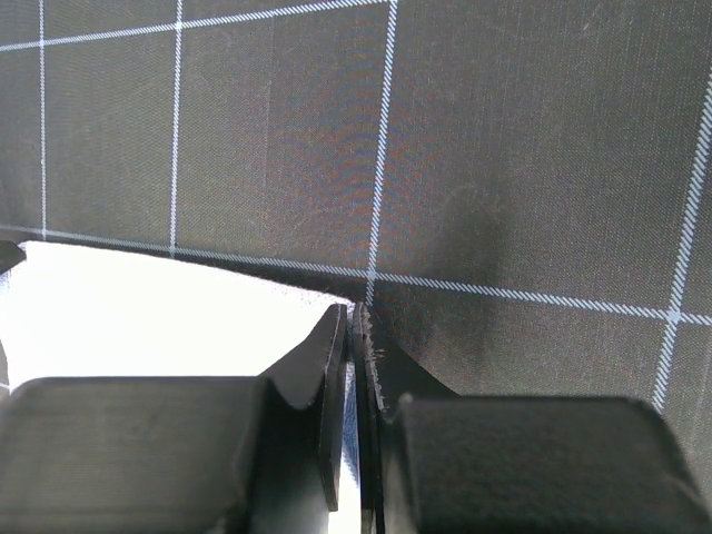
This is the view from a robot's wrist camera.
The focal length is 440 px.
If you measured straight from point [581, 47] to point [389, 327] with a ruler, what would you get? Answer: 12.0 cm
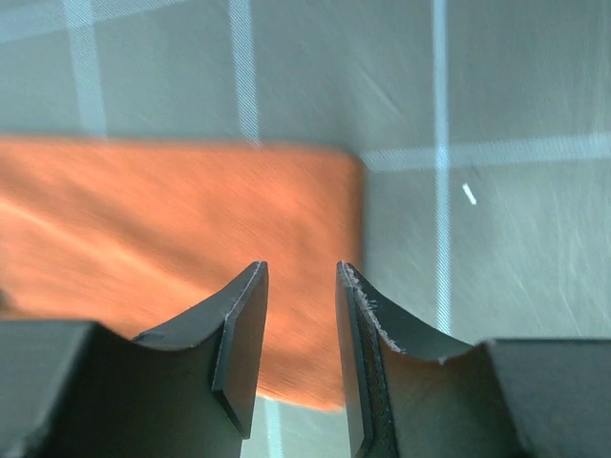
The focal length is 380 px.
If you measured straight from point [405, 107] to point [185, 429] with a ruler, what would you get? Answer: 17.2 cm
